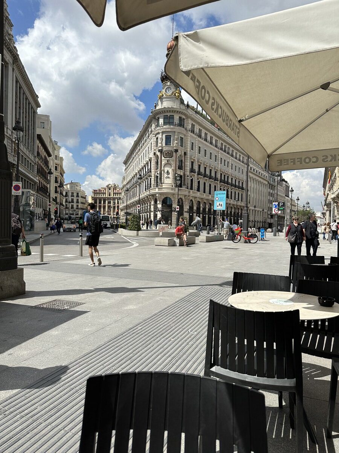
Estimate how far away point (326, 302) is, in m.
2.846
